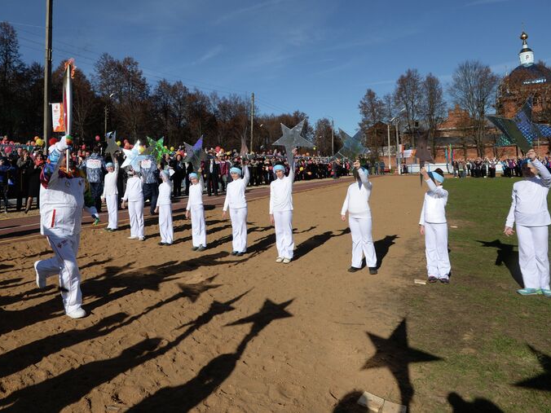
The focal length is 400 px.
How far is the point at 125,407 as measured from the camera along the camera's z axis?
3602 millimetres

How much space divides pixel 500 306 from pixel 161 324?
15.7 ft

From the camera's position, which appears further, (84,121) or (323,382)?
(84,121)

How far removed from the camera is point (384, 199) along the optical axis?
22.2 metres

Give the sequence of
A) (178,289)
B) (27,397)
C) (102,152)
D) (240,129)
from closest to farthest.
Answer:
(27,397)
(178,289)
(102,152)
(240,129)

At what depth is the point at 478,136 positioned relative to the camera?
61.3 meters

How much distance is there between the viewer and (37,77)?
47.5 metres

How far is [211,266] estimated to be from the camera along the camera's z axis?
850 cm

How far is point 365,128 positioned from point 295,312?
66.3 metres

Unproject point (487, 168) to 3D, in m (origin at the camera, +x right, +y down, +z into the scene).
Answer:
(25.59, -4.63, 47.97)

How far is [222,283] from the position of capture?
7.29 metres

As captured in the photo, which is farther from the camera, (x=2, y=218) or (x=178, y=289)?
(x=2, y=218)

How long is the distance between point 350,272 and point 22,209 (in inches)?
561

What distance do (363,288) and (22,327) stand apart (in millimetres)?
5040

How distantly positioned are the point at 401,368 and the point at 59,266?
4.63 meters

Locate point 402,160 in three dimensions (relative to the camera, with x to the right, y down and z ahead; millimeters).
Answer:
(20416, -7344, 64210)

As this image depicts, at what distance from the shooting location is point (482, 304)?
5.87 metres

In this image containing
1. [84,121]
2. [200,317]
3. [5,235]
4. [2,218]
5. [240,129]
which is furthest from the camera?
[240,129]

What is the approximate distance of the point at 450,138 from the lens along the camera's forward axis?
2828 inches

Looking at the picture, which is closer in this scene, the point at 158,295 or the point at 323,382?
the point at 323,382

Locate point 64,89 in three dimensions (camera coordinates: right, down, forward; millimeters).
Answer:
(-3011, -1679, 5840)

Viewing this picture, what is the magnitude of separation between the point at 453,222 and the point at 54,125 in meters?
14.0

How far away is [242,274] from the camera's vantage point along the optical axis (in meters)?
7.89
